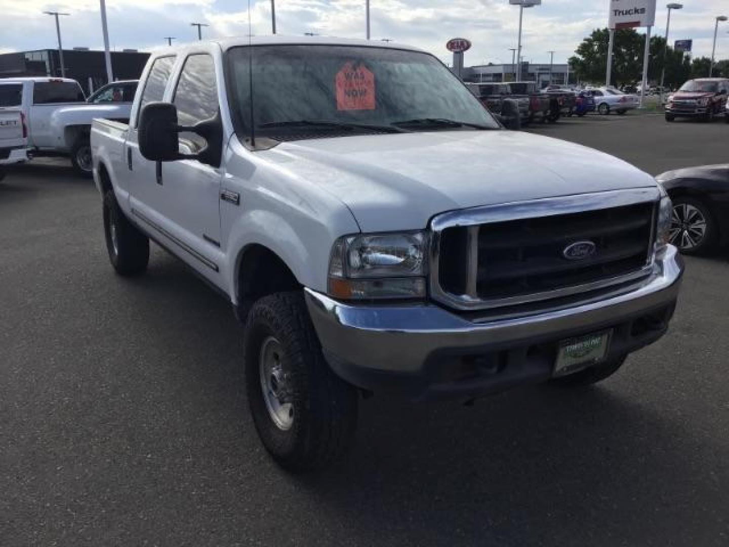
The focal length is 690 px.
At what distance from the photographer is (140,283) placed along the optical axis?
6.18 m

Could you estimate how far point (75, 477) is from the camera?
10.2 feet

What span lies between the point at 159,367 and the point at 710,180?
5386 mm

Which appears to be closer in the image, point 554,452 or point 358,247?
point 358,247

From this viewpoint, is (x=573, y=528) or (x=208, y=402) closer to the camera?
(x=573, y=528)

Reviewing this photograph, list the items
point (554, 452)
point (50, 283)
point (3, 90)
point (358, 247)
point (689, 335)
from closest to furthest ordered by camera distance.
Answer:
point (358, 247) < point (554, 452) < point (689, 335) < point (50, 283) < point (3, 90)

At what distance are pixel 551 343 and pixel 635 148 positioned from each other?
17637 mm

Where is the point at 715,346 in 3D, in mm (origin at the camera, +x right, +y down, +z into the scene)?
(2344, 485, 4582)

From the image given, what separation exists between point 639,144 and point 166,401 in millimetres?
18967

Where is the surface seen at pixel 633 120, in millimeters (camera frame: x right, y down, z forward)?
(13169, -7509, 33656)

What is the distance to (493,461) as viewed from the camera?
324cm

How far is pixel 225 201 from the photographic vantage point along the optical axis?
11.5 ft

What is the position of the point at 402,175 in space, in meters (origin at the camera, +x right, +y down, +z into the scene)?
(0.15, -0.39, 2.74)

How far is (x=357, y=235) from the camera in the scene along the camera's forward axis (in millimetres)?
2527

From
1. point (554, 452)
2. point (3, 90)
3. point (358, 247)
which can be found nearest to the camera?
point (358, 247)

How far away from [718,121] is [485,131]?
32.4 meters

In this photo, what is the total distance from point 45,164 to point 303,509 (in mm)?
15794

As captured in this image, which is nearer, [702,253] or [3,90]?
[702,253]

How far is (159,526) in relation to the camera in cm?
277

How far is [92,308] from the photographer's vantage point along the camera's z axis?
550 centimetres

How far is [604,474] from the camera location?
3.12 m

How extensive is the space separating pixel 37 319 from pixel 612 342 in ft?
13.9

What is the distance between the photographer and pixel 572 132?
25.5 meters
